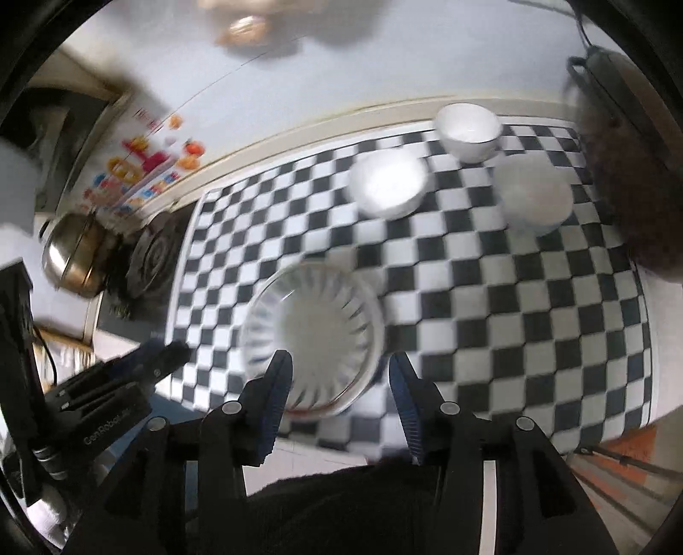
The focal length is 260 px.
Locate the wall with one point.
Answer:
(462, 60)

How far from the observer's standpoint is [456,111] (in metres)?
0.328

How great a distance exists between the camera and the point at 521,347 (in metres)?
0.253

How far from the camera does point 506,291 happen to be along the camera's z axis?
0.918ft

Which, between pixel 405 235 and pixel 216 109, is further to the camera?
pixel 216 109

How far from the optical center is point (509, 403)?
0.785ft

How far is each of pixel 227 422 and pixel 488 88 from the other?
0.566m

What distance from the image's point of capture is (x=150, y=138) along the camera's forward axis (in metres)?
0.436

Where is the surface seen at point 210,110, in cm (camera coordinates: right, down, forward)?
(-27.1, -37.5, 40.0)

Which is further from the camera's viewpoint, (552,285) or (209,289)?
(209,289)

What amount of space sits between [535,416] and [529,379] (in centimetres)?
4.8

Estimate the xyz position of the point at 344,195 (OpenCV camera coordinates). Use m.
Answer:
(0.006, -0.158, 0.418)

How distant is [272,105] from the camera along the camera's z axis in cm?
41.1

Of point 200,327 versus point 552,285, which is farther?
point 200,327

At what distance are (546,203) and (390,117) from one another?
0.324 m

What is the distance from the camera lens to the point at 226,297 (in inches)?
17.62

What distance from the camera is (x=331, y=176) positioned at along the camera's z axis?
442 millimetres

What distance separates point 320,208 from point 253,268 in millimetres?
156
